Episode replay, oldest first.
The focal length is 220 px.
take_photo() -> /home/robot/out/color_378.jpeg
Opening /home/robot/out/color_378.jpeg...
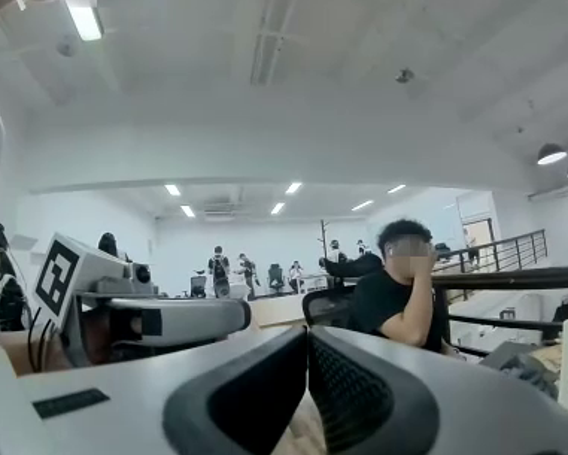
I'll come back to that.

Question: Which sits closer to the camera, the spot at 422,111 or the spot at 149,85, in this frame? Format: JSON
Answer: {"value": "spot at 149,85"}

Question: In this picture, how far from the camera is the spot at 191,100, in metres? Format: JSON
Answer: {"value_m": 2.39}

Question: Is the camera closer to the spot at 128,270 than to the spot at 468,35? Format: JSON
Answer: {"value": true}

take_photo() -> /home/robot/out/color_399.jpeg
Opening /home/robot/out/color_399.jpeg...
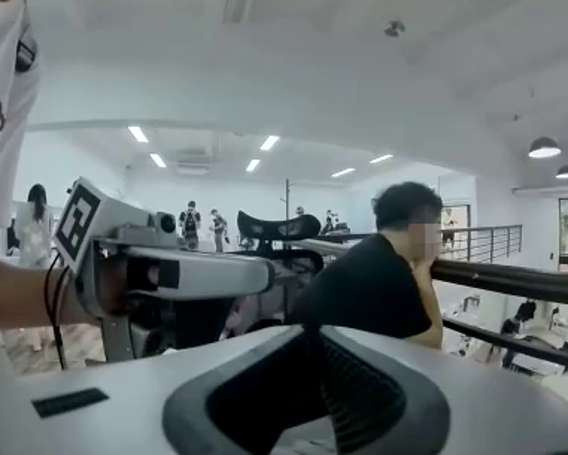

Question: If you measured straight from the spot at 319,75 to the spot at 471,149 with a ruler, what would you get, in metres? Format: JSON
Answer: {"value_m": 3.33}

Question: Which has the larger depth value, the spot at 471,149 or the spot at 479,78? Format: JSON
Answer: {"value": "spot at 471,149"}

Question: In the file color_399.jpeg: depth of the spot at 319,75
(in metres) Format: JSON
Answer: {"value_m": 2.33}

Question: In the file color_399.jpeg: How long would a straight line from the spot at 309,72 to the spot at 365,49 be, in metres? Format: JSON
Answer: {"value_m": 0.98}

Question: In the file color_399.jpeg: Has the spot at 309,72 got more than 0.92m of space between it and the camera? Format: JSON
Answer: {"value": true}

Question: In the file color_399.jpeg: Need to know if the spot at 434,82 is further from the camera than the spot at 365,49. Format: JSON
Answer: {"value": true}

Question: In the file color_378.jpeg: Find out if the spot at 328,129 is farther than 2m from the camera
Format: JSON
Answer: {"value": true}

